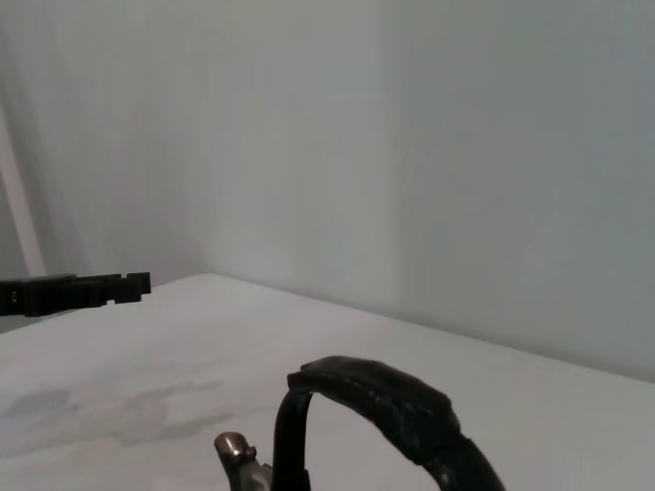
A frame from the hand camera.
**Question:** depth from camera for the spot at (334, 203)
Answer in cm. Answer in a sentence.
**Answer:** Seen from the camera, the spot at (334, 203) lies at a depth of 68.7 cm.

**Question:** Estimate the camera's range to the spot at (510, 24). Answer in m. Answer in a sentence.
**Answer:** In this image, the depth of the spot at (510, 24) is roughly 0.476 m.

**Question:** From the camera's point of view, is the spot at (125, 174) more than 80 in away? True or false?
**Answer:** false

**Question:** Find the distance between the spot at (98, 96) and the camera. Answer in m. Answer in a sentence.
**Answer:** In this image, the depth of the spot at (98, 96) is roughly 1.024 m.

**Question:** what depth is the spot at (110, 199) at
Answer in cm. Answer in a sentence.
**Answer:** The estimated depth of the spot at (110, 199) from the camera is 111.4 cm.

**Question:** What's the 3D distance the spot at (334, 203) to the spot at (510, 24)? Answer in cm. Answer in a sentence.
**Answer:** The spot at (510, 24) lies at a distance from the spot at (334, 203) of about 27.8 cm.

